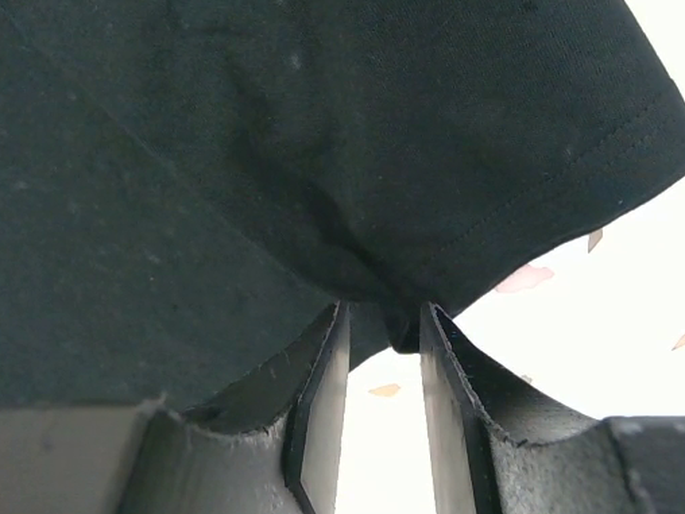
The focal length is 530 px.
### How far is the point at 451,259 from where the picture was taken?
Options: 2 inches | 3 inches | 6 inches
6 inches

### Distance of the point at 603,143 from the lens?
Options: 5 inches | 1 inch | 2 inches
5 inches

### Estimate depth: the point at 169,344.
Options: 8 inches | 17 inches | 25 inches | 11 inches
8 inches

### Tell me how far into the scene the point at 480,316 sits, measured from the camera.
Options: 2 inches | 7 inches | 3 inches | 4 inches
7 inches

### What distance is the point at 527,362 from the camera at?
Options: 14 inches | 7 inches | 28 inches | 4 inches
7 inches

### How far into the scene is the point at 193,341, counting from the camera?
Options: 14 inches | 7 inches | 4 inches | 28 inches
7 inches

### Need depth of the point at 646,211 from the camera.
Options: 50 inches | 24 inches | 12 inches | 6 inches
6 inches

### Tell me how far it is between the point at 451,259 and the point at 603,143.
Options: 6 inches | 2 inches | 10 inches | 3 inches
2 inches

